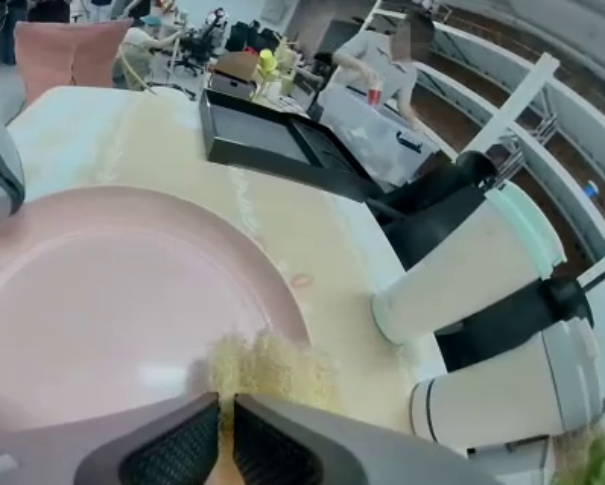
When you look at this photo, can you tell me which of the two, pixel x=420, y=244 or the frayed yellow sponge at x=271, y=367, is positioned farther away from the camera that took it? Pixel x=420, y=244.
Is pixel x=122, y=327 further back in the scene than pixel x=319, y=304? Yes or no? No.
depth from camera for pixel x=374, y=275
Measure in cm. Approximately 32 cm.
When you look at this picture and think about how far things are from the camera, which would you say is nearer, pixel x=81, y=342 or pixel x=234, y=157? Pixel x=81, y=342.
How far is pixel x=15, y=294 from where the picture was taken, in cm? Approximately 7 cm.
